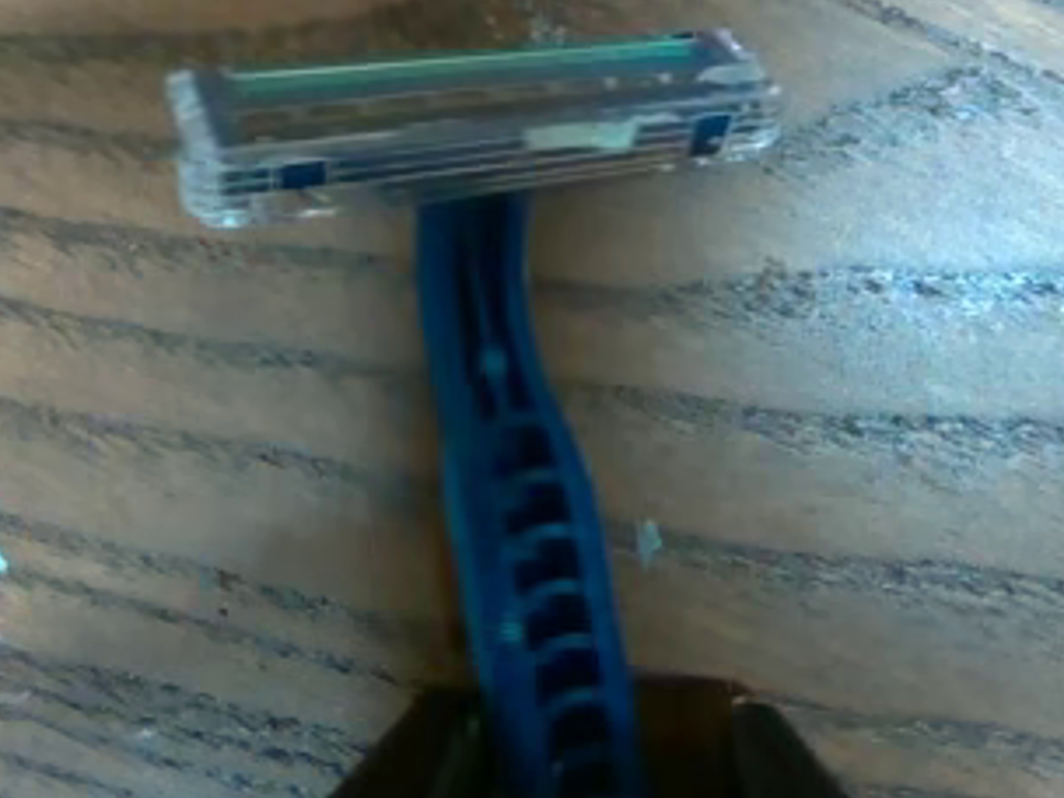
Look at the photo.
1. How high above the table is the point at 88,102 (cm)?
Its height is 0.0 centimeters.
